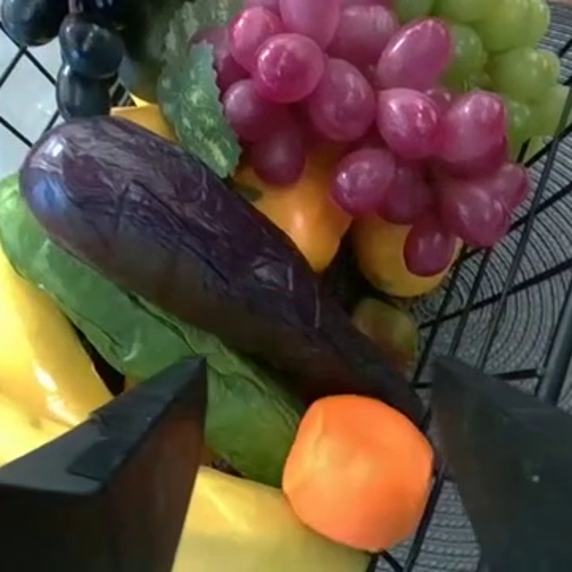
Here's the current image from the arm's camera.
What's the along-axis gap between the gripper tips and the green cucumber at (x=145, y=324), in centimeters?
4.8 cm

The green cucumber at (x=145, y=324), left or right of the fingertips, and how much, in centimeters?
5.2 cm to the left

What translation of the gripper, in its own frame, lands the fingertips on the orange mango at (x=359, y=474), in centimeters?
1.0 cm to the right, 3.5 cm down, 1.2 cm forward

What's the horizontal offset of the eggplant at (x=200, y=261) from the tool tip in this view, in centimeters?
3.2 cm to the left

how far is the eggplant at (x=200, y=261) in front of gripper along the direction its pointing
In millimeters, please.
33 mm

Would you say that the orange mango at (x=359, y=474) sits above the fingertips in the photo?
no

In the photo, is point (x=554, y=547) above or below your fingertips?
below

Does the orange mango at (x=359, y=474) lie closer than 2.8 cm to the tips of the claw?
no

